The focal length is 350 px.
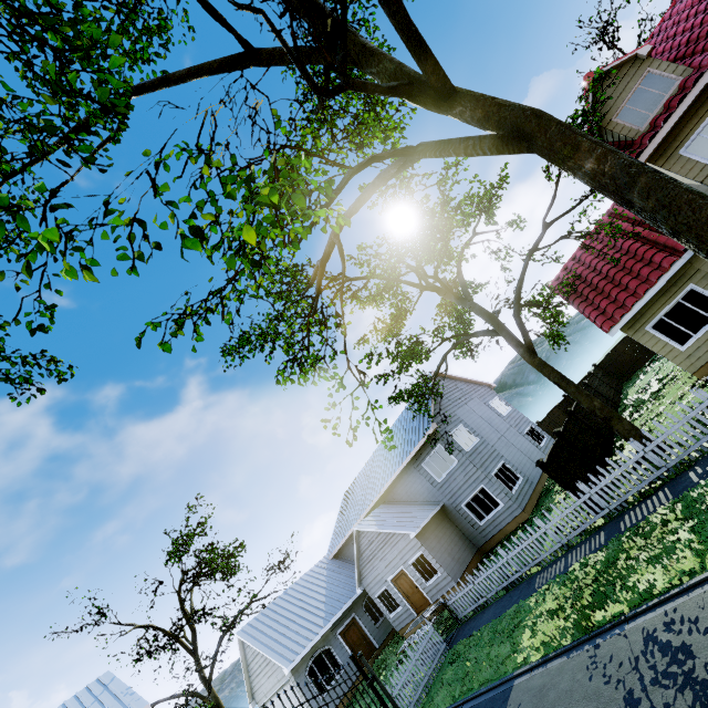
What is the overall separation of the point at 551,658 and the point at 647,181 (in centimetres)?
1013

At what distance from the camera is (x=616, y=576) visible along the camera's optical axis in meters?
7.85

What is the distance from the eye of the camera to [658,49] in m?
13.2

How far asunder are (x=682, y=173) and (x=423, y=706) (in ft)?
63.2

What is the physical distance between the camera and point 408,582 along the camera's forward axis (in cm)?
1920

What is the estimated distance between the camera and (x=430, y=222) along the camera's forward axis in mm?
13891

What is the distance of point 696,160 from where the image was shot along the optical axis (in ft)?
37.1

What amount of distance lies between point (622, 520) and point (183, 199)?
12691 millimetres

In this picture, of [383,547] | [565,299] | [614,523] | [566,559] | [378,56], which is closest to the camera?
[378,56]

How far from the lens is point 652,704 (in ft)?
16.7

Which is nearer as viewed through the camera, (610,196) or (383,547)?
(610,196)

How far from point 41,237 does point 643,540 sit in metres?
12.2

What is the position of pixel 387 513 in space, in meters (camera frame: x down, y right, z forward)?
(9.58, 2.02, 21.22)

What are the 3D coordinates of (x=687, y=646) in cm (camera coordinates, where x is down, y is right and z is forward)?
(441, 503, 534)

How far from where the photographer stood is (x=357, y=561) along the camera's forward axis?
832 inches

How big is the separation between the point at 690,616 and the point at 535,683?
3800mm

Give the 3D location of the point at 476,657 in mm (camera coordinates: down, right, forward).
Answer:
(9208, 3707, 10734)

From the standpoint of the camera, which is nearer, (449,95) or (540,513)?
(449,95)

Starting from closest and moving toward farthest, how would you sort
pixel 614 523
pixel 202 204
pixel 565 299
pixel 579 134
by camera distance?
pixel 202 204 → pixel 579 134 → pixel 614 523 → pixel 565 299

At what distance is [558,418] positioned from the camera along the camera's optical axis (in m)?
27.9

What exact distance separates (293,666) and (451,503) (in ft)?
38.5

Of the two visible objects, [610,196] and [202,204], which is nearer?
[202,204]

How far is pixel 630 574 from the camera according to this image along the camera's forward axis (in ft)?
25.0
